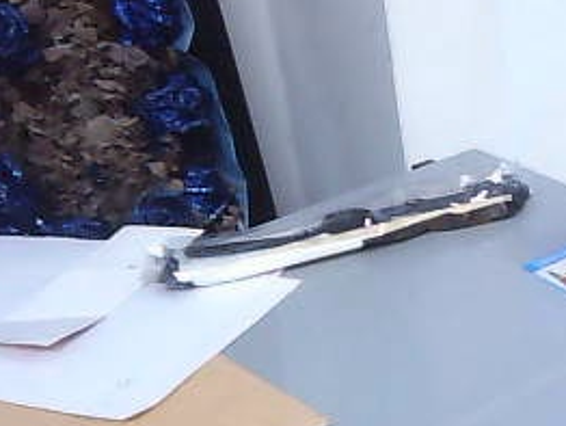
The spot at pixel (450, 301) is how far from the camera? Give it in cm.
49.1 centimetres
Camera-to-spot at pixel (465, 182) range? Give it in cm.
60.9 centimetres
camera to the spot at pixel (331, 314) distance pls
Give it in cm.
50.0 centimetres
